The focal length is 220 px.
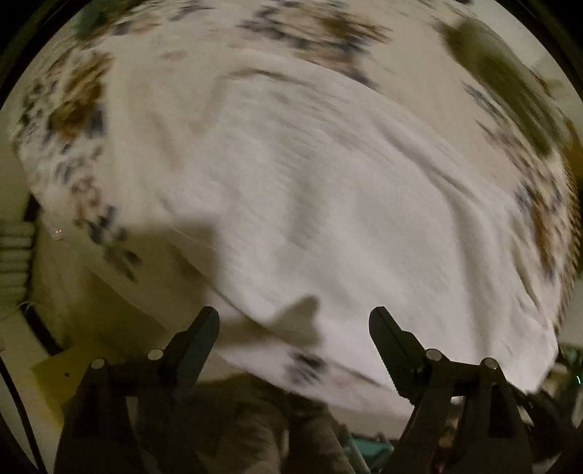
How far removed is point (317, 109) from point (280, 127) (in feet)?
0.105

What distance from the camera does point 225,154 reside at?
0.130 m

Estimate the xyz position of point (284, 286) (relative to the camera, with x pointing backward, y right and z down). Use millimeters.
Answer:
(-136, -8, 25)

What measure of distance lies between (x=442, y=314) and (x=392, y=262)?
0.071 metres

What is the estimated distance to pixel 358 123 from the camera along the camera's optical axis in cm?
14.0

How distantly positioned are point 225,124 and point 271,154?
0.136ft

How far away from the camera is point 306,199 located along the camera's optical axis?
0.136 meters

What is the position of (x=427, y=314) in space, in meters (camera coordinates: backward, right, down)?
(-0.147, 0.102, 0.055)

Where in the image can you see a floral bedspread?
(73, 109)

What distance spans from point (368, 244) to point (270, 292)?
0.229 feet

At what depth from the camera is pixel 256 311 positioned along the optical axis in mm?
134

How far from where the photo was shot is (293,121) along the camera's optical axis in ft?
0.445

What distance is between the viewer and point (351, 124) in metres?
0.140

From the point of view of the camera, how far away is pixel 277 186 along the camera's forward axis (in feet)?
0.439

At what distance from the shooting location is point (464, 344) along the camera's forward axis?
0.152m

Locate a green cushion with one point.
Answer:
(510, 91)
